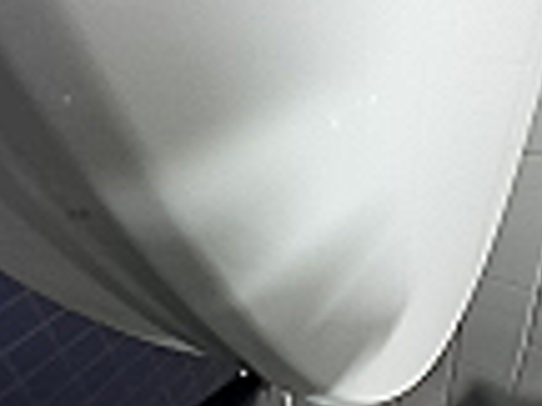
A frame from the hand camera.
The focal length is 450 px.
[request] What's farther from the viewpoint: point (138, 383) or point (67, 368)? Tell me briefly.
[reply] Point (138, 383) is further away.
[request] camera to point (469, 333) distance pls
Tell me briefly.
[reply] 53.3 cm or so.
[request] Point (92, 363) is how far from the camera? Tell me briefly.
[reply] Estimated at 64.2 cm.
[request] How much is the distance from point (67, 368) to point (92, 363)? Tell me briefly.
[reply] ~3.6 cm
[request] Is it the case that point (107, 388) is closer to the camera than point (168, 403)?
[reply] Yes
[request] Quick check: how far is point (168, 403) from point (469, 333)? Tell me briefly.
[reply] Looks like 51.5 cm.
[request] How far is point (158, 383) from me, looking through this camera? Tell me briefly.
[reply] Somewhere near 75.1 cm.
